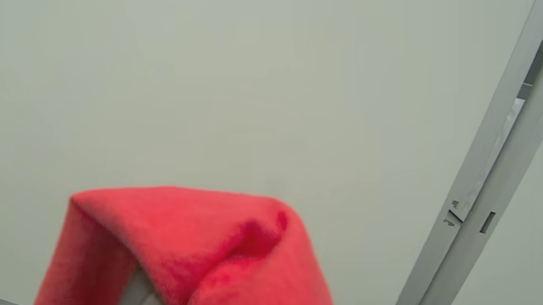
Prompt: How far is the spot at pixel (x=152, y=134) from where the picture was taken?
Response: 600 millimeters.

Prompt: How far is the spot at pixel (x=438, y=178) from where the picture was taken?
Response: 643 millimeters.

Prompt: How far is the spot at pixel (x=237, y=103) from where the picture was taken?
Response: 597 millimeters.

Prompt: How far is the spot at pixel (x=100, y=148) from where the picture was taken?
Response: 600 millimeters.

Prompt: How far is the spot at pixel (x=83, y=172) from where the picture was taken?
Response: 607 millimeters.

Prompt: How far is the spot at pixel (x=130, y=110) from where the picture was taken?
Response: 589 millimeters.

